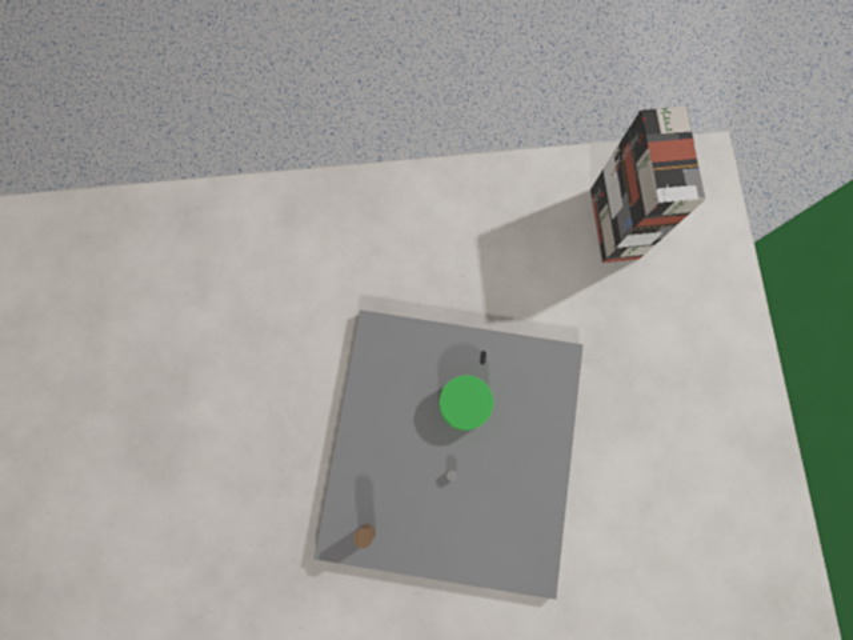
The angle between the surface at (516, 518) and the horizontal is 0 deg.
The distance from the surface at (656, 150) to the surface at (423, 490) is 0.294 m.
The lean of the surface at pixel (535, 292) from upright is 90 deg.
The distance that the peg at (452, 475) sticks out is 0.010 m.
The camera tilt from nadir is 12 deg.
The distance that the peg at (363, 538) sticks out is 0.032 m.
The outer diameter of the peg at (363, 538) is 0.013 m.
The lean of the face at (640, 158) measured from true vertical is 0 deg.
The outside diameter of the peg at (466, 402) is 0.040 m.
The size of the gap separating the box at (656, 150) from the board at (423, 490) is 0.076 m.
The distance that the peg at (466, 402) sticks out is 0.024 m.
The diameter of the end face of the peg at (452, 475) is 0.008 m.
